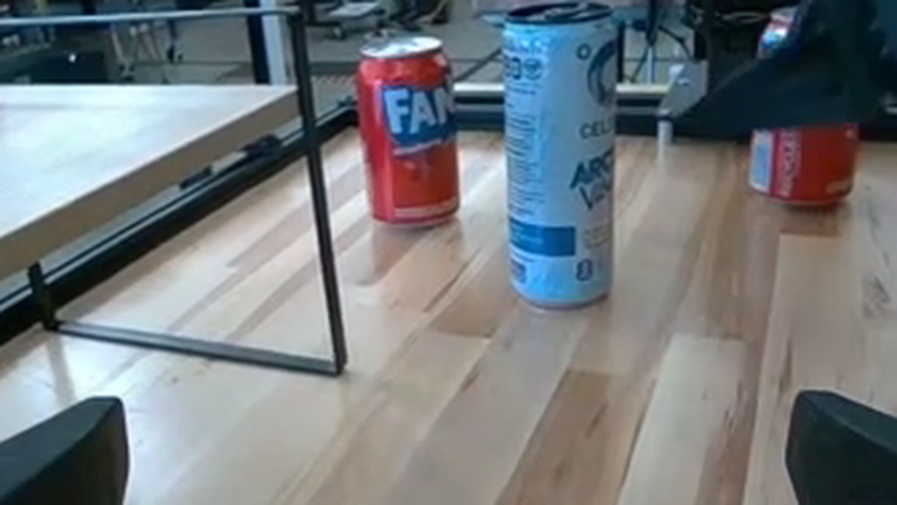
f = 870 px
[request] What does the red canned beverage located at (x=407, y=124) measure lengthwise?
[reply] around 12.3cm
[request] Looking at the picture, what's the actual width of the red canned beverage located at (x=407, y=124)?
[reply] Something like 6.3cm.
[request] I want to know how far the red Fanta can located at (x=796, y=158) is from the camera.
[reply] The camera is 56.0cm from the red Fanta can located at (x=796, y=158).
